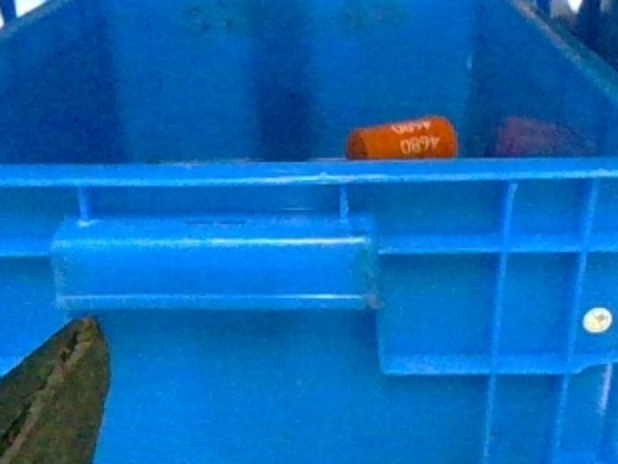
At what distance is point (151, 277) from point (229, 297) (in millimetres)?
25

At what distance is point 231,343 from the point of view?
28.0 cm

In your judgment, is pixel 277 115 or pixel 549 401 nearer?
pixel 549 401

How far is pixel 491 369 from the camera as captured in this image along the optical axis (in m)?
0.276

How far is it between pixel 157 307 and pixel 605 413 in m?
0.170

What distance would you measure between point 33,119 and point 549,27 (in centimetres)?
31.2

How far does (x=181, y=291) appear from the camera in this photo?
255 mm

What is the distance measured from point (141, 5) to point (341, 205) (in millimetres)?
464

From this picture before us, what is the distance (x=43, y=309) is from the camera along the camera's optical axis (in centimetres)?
28.0

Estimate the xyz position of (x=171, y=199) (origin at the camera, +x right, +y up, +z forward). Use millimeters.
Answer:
(-44, 11, 257)

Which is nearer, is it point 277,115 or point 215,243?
point 215,243

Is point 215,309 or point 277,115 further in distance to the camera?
point 277,115

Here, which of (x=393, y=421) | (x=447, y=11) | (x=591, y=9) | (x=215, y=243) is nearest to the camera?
(x=215, y=243)

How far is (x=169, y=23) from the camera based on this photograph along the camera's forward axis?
658mm

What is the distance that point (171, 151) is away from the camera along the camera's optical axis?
0.696 metres

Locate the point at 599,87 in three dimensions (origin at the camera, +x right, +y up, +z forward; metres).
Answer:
(0.124, 0.062, 0.337)

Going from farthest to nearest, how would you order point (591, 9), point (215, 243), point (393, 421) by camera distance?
point (591, 9), point (393, 421), point (215, 243)

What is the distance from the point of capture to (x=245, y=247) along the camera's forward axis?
24.8 cm

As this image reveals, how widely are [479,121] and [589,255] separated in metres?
0.366

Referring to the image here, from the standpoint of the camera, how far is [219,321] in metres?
0.276

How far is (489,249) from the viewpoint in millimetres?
257

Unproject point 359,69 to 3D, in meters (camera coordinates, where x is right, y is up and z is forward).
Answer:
(0.041, 0.134, 0.655)

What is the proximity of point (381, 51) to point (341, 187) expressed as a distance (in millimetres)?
424
